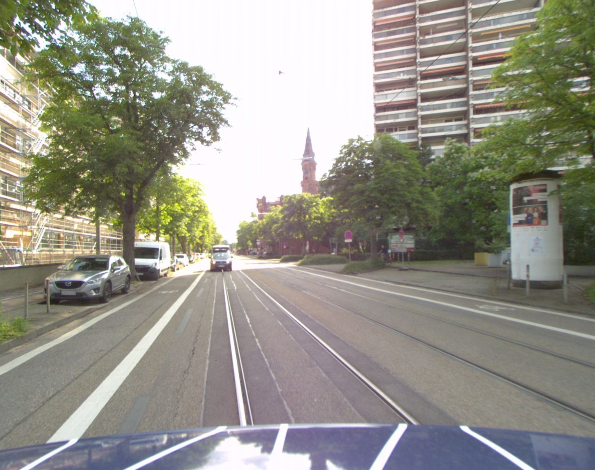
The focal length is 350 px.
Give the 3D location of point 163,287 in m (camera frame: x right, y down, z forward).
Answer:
(-6.89, 2.71, 17.70)

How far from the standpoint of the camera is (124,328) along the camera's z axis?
7994 mm

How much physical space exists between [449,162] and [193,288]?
27.5m

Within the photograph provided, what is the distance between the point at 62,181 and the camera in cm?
1269

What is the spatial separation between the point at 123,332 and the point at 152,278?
541 inches

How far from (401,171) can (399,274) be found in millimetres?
7385

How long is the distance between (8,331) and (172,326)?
312cm

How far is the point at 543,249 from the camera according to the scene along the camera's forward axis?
12.0m

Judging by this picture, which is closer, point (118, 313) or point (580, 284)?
point (118, 313)

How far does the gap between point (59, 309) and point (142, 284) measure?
752cm

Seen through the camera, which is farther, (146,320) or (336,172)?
(336,172)

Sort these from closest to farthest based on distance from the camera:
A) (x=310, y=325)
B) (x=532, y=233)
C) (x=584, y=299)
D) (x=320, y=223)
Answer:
(x=310, y=325) → (x=584, y=299) → (x=532, y=233) → (x=320, y=223)

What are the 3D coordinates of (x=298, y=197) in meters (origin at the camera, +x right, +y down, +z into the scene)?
(0.22, -5.35, 51.57)

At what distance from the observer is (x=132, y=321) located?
28.4 feet

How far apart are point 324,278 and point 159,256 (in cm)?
1044

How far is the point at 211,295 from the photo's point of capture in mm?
13628

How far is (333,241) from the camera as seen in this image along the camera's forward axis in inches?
2094

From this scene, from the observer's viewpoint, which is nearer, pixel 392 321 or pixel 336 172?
pixel 392 321

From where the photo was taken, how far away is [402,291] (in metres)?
13.6

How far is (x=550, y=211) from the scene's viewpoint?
11.9 m

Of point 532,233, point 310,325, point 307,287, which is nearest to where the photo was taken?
point 310,325

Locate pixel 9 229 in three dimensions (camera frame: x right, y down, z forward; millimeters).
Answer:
(-24781, -463, 29346)

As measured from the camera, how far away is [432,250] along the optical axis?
35315 millimetres
